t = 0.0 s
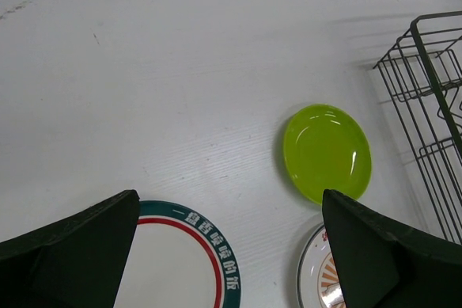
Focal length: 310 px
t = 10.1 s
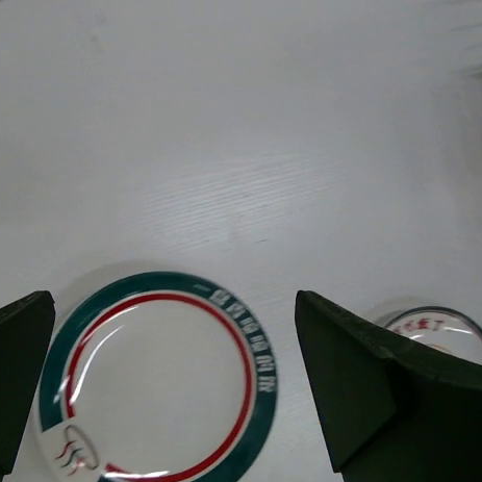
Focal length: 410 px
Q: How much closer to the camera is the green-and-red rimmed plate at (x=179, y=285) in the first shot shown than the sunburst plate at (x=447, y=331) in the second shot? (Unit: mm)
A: 64 mm
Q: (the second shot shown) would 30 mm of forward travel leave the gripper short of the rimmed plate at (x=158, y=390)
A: yep
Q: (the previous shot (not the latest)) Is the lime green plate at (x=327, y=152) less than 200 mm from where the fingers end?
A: nope
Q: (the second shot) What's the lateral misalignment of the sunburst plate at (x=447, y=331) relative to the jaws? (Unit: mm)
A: 267 mm right
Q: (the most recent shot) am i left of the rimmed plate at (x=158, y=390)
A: nope
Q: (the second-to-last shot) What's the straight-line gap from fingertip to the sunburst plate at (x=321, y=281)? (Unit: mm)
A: about 311 mm
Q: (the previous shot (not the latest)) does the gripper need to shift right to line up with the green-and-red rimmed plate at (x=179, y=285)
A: nope
